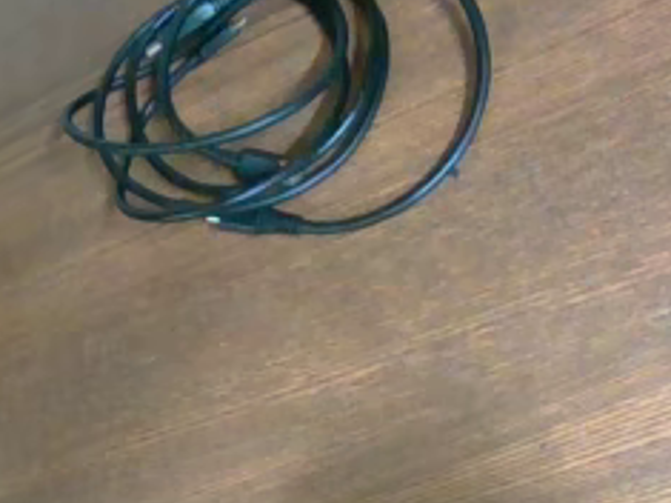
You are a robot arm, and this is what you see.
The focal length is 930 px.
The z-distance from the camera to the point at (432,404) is 40.0 cm.
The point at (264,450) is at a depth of 41.3 cm.
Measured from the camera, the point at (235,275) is 44.5 cm away.
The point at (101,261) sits 47.0 cm from the camera.
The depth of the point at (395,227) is 42.9 cm.
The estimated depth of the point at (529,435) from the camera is 38.6 cm.
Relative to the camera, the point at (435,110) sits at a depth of 44.1 cm.
